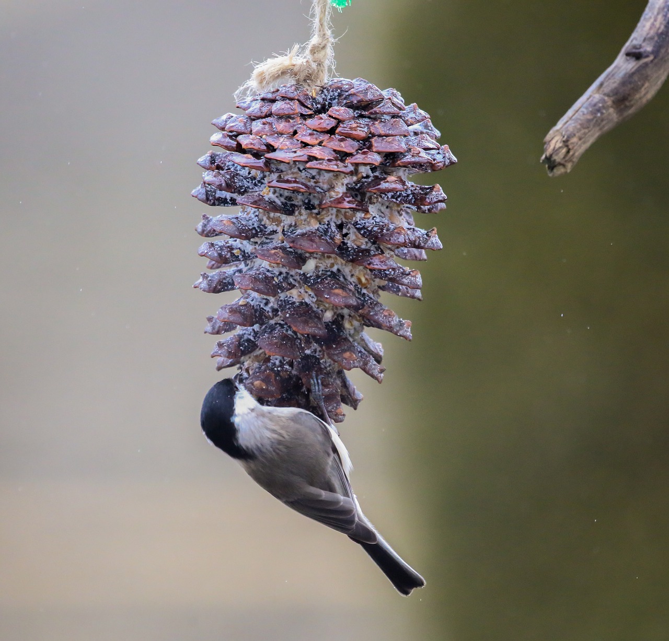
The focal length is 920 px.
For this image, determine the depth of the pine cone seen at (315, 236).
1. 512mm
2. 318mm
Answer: 2. 318mm
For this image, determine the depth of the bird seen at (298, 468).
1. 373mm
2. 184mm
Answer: 1. 373mm
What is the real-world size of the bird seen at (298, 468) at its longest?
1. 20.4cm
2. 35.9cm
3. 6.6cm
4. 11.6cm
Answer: 4. 11.6cm
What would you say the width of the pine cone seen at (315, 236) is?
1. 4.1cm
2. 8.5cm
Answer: 2. 8.5cm
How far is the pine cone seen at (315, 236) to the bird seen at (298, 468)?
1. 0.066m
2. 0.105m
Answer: 2. 0.105m
